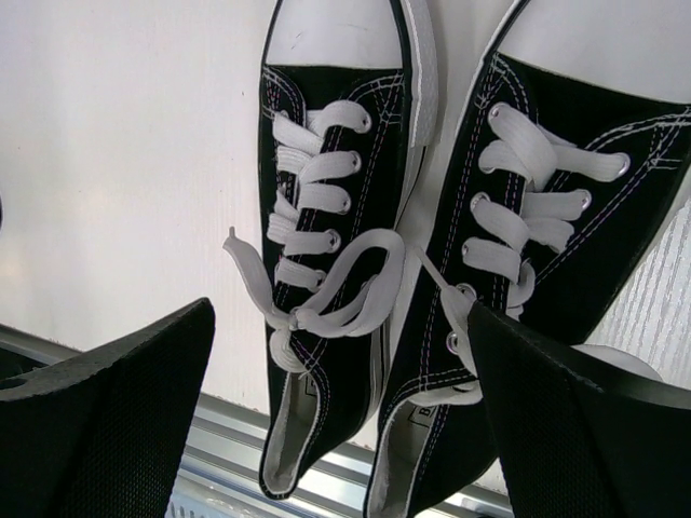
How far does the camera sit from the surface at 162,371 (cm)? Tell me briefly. The z-distance from the camera to the surface at 162,371 is 10.8 centimeters.
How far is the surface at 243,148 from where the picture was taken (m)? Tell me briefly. From the viewpoint of this photo, the surface at 243,148 is 0.251 meters away.
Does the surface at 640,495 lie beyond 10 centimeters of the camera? No.
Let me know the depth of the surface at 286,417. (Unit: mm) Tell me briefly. Seen from the camera, the surface at 286,417 lies at a depth of 210 millimeters.
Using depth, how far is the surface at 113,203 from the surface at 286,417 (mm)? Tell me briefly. The distance separating the surface at 113,203 and the surface at 286,417 is roughly 207 millimeters.
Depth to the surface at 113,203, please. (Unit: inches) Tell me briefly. Looking through the camera, the surface at 113,203 is about 12.0 inches away.
